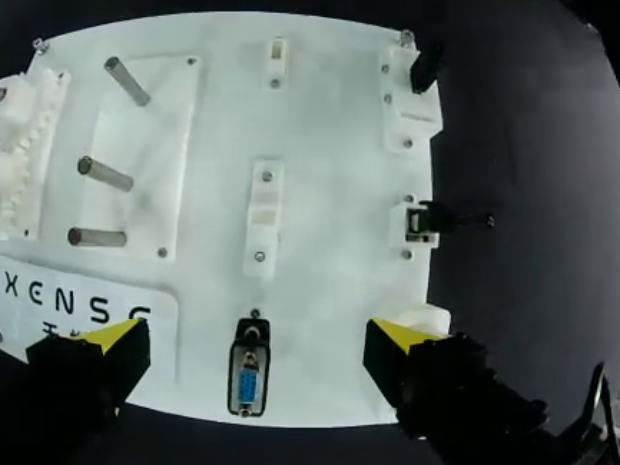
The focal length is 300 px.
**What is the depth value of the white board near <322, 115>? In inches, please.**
6.3 in

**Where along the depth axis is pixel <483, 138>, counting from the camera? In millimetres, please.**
182 mm

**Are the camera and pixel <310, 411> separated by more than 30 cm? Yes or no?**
no

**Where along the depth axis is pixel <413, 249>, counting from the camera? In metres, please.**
0.160 m

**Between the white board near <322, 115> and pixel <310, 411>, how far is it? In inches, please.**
6.6 in

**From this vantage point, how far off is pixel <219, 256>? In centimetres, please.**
14.9 cm

